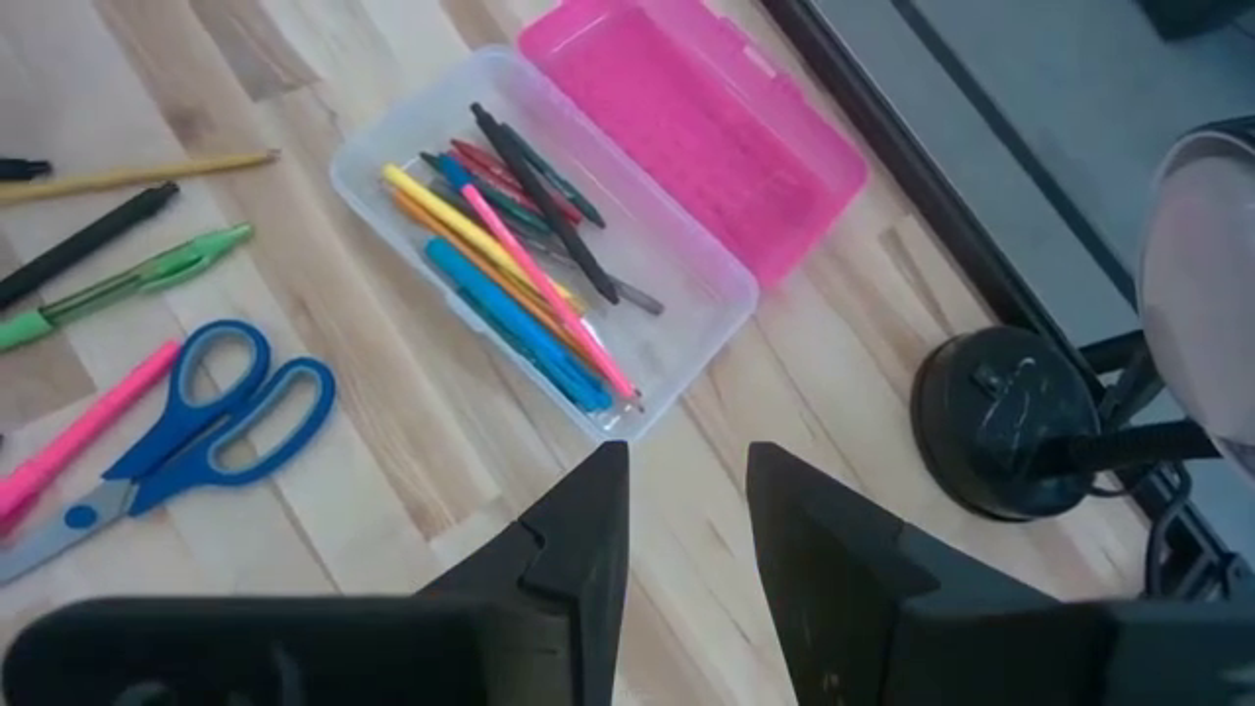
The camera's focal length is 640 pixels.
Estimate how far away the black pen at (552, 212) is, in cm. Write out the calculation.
Actual size ~ 14.3 cm
Edges: (476, 105), (617, 303)
Apparent size = sqrt((617 - 476)**2 + (303 - 105)**2) = 243 px
Distance from the camera = focal length * actual size / apparent size = 640 * 14.3 / 243 = 37.7 cm
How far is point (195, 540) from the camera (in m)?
0.291
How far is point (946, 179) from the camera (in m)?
0.462
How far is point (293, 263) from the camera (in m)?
0.338
